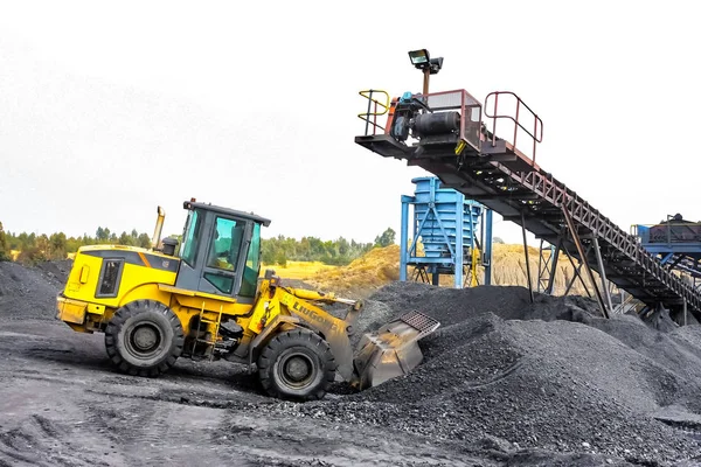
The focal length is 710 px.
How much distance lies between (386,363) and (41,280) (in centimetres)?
1473

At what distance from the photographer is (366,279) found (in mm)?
33594

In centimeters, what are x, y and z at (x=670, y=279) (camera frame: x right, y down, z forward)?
(811, 117, 1794)

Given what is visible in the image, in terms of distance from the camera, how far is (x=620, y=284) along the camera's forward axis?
18.0 metres

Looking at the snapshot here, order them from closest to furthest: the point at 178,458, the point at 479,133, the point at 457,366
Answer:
the point at 178,458 < the point at 457,366 < the point at 479,133

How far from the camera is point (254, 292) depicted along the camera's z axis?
956 cm

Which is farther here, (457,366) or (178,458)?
(457,366)

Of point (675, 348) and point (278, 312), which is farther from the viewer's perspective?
point (675, 348)

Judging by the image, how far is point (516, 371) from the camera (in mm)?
8383

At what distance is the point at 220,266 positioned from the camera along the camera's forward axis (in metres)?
9.36

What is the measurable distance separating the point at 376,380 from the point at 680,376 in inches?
203

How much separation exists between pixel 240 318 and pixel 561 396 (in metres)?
4.19

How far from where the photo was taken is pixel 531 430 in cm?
714

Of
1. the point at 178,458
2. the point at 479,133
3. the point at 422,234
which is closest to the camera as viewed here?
the point at 178,458

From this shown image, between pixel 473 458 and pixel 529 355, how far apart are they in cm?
291

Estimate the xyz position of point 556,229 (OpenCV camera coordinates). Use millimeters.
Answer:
(4551, -90, 15602)

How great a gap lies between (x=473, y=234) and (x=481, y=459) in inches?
752

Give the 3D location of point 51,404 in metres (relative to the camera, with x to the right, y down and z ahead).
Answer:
(-2.87, 1.65, 6.81)

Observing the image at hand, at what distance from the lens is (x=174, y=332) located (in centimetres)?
886

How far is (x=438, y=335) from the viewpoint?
10336 mm

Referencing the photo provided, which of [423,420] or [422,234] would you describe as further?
[422,234]

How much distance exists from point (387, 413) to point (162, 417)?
230cm

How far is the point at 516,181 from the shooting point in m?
12.9
